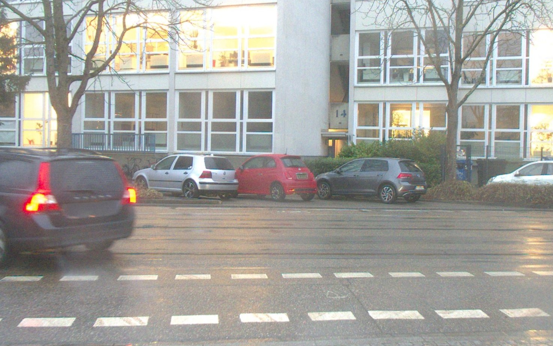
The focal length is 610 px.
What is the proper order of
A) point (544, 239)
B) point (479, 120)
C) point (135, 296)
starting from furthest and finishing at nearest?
point (479, 120), point (544, 239), point (135, 296)

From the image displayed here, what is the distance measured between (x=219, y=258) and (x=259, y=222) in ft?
15.1

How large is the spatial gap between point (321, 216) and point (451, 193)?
820 cm

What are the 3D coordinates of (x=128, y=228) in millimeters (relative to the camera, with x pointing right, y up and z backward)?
(-2042, -733, -8428)

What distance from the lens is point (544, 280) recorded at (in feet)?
26.0

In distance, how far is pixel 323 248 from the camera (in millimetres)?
10225

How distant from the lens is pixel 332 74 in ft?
121

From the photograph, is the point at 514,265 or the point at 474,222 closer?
the point at 514,265

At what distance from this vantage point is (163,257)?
9047 millimetres

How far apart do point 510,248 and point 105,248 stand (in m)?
6.86

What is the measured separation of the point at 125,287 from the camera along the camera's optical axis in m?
7.57

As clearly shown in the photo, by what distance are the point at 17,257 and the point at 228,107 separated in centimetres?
2781

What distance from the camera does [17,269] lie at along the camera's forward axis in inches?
312

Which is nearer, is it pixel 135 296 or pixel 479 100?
pixel 135 296

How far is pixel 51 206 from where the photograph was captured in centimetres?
771

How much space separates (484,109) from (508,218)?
716 inches

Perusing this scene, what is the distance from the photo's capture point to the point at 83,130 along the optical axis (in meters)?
31.5

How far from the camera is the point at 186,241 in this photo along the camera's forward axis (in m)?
10.6

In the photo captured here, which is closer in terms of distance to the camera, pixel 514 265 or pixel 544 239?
pixel 514 265

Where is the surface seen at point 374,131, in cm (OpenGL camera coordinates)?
(604, 246, -3715)

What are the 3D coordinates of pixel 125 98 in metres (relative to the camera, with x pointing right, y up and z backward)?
(-8.63, 4.08, -34.92)

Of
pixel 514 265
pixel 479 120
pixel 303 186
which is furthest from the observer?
pixel 479 120

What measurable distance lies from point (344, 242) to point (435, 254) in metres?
1.80
